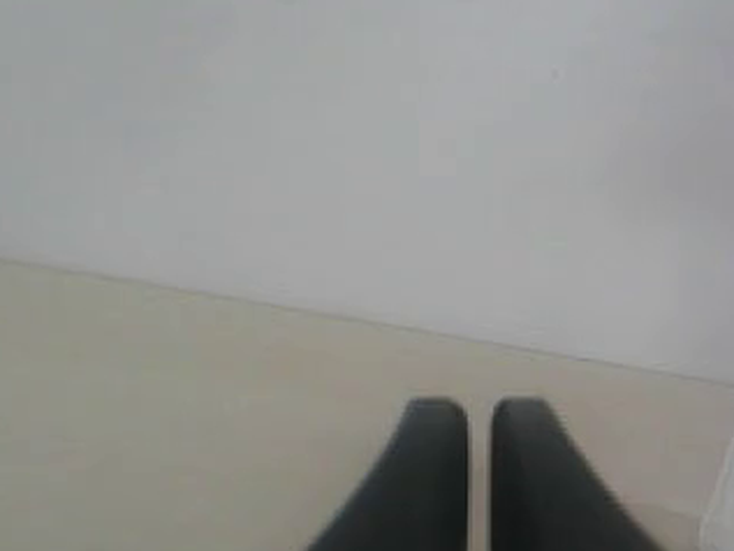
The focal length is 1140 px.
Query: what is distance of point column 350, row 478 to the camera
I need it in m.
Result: ~0.518 metres
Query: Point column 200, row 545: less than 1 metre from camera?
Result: yes
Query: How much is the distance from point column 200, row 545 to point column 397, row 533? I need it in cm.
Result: ~40.3 centimetres
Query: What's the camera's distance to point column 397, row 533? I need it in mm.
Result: ~88 millimetres
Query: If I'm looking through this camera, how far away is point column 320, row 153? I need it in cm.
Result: ~57.6 centimetres
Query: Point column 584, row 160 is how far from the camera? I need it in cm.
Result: ~53.3 centimetres
